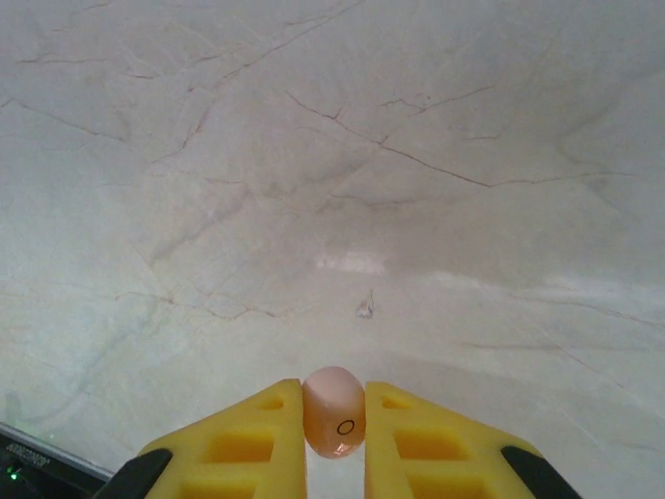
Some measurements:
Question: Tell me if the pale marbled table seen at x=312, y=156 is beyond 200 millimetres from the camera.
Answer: no

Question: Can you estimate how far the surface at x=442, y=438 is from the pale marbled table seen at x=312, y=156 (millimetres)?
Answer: 82 millimetres

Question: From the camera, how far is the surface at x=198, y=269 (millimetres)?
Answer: 159 millimetres

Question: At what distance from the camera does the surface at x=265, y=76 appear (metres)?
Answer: 0.116 metres

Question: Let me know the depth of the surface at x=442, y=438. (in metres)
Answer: 0.070 metres

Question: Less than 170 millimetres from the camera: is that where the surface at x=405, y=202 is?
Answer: yes

